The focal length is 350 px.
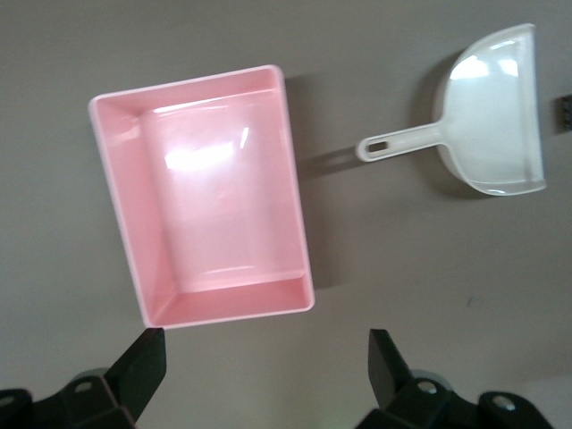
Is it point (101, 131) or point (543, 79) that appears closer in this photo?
point (101, 131)

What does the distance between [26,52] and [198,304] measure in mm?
456

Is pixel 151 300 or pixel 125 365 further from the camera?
pixel 151 300

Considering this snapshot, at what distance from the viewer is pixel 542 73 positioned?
0.505m

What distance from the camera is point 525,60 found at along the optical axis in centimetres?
49.9

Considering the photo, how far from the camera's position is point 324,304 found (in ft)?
1.893

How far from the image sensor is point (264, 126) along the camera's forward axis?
524 millimetres

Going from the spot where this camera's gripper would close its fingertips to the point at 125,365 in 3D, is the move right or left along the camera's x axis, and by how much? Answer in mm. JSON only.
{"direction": "left", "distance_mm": 46}

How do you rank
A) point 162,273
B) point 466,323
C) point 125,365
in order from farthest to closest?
point 466,323
point 162,273
point 125,365

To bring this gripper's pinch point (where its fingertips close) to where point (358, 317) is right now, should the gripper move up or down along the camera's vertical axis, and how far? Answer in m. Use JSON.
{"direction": "down", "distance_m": 0.104}

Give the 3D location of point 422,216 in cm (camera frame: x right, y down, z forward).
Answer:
(21.2, -0.3, 54.9)

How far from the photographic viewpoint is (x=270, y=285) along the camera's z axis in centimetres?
55.7

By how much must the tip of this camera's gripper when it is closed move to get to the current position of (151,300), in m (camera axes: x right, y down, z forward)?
(-0.189, 0.057, 0.336)

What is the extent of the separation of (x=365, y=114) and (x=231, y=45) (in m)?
0.224

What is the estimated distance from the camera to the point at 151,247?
520 mm

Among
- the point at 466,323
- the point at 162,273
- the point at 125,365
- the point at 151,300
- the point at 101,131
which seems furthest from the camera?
the point at 466,323

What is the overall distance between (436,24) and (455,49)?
1.78 inches

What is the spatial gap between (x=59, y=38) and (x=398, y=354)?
622mm

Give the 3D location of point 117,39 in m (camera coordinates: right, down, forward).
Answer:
(-0.252, -0.263, 0.506)

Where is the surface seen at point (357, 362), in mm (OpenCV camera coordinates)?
(119, 249, 595)

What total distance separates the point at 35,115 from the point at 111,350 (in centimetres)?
40.4

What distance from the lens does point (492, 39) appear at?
0.492 metres

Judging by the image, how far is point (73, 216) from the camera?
557 mm

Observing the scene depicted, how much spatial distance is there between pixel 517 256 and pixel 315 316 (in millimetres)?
341

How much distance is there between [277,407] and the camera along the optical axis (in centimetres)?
61.4

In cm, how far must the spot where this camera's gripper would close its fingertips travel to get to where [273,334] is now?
44.6

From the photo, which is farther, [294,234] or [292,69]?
[294,234]
